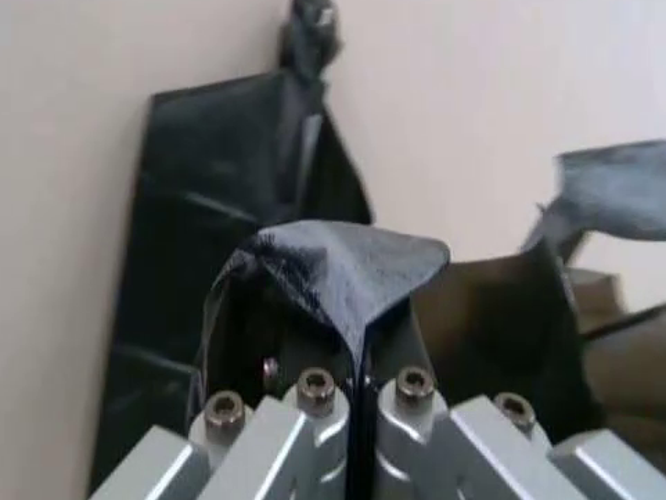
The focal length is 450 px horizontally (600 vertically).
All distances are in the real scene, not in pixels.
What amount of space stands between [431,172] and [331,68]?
21.3 centimetres

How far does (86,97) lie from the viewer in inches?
14.10

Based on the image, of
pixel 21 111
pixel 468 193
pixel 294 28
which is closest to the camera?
pixel 21 111

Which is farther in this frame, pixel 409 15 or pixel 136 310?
pixel 409 15

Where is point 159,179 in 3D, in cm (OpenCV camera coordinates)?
(-15.2, -4.7, 38.4)

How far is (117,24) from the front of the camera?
0.357 meters

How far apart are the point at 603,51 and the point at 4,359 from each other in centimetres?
91.0

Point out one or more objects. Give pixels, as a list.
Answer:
- film (341, 274)

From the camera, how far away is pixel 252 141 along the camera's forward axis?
16.48 inches

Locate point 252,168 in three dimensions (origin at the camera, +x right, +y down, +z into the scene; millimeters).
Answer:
(-76, -58, 420)

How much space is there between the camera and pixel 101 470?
1.294 ft

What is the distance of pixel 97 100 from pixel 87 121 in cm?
1.6

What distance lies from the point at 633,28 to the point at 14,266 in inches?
36.83

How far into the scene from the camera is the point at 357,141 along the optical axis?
0.548m

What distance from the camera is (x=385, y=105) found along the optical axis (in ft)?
1.831

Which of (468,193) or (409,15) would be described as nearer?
(409,15)

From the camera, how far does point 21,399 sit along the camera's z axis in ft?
1.282

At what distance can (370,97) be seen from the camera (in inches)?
21.30
